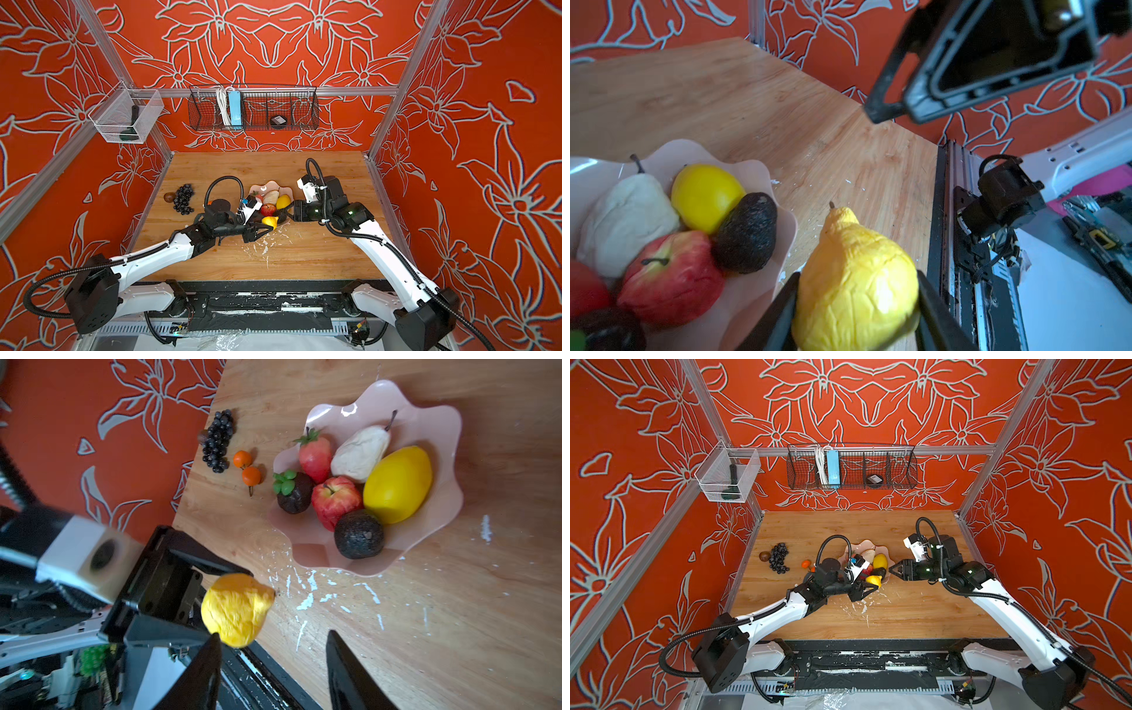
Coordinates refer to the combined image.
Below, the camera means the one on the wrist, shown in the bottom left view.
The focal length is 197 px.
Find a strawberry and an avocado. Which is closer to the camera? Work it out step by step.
Strawberry: pixel (315, 456), depth: about 28.9 cm
Avocado: pixel (358, 536), depth: about 20.6 cm
Depths: 20.6 < 28.9
Closer to the camera: avocado
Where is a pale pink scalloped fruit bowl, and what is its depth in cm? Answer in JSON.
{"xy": [450, 420], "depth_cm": 20.8}
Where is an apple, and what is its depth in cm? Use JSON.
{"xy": [334, 501], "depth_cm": 25.9}
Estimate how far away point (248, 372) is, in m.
0.579
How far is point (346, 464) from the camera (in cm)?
26.7
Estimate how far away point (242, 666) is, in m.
0.395
